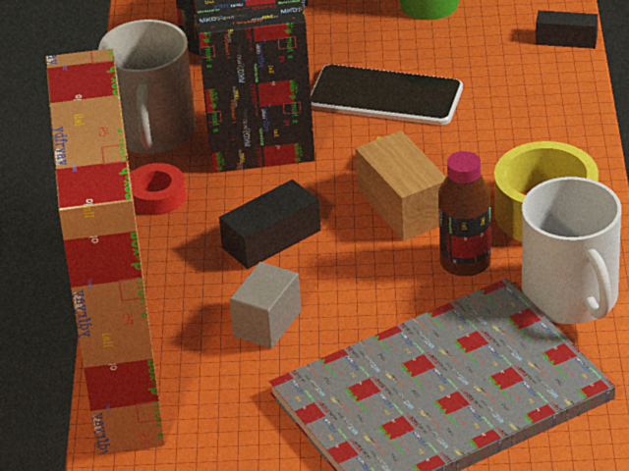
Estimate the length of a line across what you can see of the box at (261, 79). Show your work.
Real size ~ 10.0 cm
Edges: (203, 86), (309, 75)
Size in pixels = sqrt((309 - 203)**2 + (86 - 75)**2) = 107 px
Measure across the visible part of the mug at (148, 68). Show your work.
Real size ~ 13.0 cm
Edges: (136, 21), (171, 149)
Size in pixels = sqrt((171 - 136)**2 + (149 - 21)**2) = 133 px
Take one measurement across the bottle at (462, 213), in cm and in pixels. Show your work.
Real size ~ 4.6 cm
Edges: (438, 213), (489, 213)
Size in pixels = 489 - 438 = 51 px
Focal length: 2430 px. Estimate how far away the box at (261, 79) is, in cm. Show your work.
Depth = focal length * real size / size in pixels = 2430 * 10.0 / 107 = 227.1 cm
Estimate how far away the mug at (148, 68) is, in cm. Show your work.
Depth = focal length * real size / size in pixels = 2430 * 13.0 / 133 = 237.5 cm
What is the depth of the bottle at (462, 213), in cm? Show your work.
Depth = focal length * real size / size in pixels = 2430 * 4.6 / 51 = 219.2 cm
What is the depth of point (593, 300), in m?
2.150
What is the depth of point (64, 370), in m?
3.311
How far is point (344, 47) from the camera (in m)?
2.509
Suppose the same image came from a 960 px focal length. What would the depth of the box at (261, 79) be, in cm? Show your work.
Depth = focal length * real size / size in pixels = 960 * 10.0 / 107 = 89.7 cm
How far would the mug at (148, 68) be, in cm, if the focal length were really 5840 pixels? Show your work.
Depth = focal length * real size / size in pixels = 5840 * 13.0 / 133 = 570.8 cm
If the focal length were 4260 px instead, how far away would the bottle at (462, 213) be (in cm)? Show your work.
Depth = focal length * real size / size in pixels = 4260 * 4.6 / 51 = 384.2 cm
